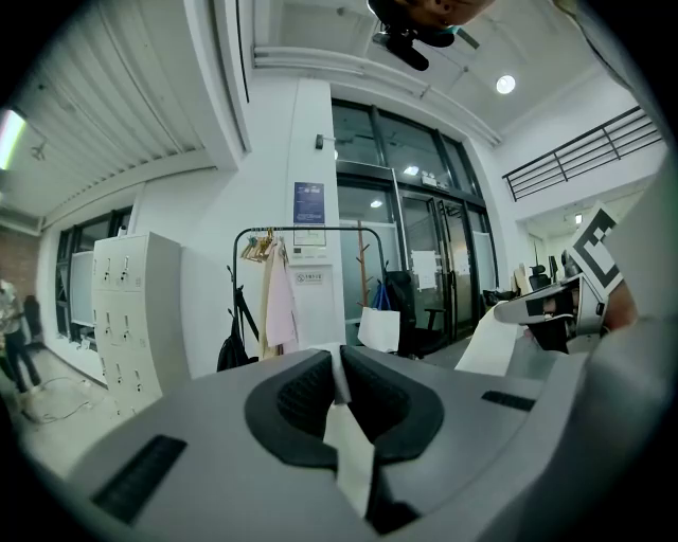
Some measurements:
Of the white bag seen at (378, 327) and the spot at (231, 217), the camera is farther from the spot at (231, 217).
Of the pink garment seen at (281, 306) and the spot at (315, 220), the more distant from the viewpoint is the spot at (315, 220).
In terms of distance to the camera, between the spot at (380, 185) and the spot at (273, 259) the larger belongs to the spot at (380, 185).
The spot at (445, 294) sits 2.24 meters from the camera.
